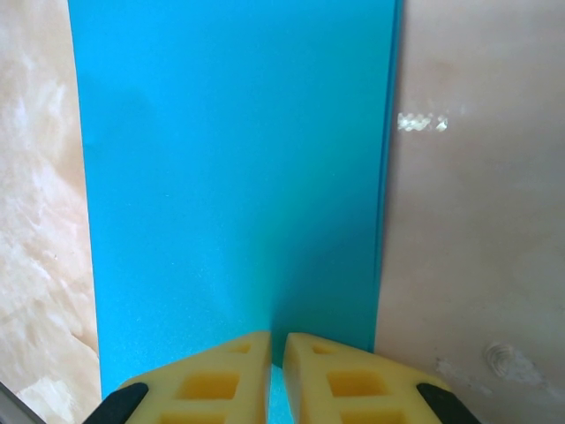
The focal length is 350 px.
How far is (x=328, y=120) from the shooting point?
0.226 feet

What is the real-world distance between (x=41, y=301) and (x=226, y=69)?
0.157m

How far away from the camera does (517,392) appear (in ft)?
0.209

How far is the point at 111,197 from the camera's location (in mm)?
114

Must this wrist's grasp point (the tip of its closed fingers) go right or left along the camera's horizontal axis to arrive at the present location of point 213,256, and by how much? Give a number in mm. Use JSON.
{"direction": "left", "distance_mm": 20}

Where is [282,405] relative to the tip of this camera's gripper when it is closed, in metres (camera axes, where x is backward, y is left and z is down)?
(-0.001, 0.001, 0.016)

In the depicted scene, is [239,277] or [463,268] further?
[239,277]

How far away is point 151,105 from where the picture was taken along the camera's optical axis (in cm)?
9.4

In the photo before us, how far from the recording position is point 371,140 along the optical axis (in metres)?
0.066

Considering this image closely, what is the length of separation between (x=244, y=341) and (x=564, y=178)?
0.229 feet

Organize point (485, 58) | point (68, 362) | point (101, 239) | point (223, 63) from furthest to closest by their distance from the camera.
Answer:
point (68, 362)
point (101, 239)
point (223, 63)
point (485, 58)

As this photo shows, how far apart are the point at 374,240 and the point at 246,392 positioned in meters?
0.037

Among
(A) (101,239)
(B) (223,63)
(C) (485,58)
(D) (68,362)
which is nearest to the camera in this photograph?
(C) (485,58)

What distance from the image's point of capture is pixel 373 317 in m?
0.075

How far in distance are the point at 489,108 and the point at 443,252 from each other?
0.026m

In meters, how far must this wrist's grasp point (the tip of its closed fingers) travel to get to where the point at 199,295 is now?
0.030

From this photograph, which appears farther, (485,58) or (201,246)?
(201,246)

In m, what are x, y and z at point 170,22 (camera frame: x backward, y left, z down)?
(-0.084, 0.027, -0.047)

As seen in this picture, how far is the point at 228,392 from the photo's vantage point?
2.79 inches

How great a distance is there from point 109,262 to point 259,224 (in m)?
0.071

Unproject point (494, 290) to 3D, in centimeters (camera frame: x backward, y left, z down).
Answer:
(-6.2, -3.8, 1.3)

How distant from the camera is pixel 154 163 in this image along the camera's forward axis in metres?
0.099

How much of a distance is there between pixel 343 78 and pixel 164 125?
0.170 ft

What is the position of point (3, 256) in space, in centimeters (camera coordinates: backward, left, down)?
(-18.0, 14.6, 2.1)

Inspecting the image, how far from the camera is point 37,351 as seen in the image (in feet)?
0.612

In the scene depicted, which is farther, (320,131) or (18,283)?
(18,283)

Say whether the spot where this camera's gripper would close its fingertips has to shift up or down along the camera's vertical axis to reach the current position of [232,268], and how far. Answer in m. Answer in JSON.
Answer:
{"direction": "up", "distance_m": 0.021}
